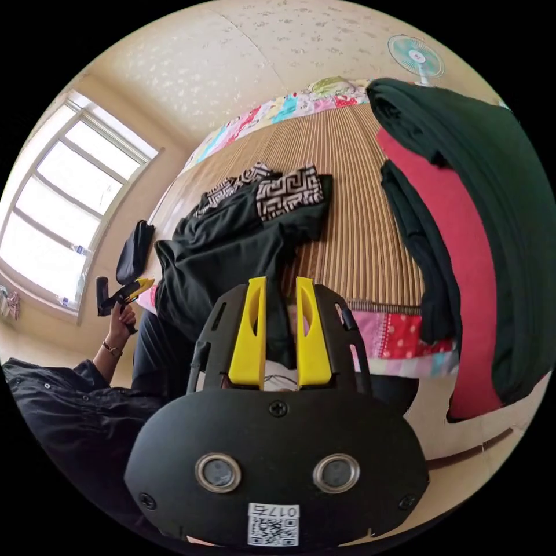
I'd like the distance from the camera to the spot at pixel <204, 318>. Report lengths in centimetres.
39.8 centimetres.
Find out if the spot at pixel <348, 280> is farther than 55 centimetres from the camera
No.
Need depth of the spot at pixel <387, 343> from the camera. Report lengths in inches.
8.2 inches.
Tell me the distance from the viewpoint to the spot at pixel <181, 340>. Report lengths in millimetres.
613 millimetres.
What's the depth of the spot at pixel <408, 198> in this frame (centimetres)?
19.3 centimetres.
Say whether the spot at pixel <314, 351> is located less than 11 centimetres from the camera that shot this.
Yes.
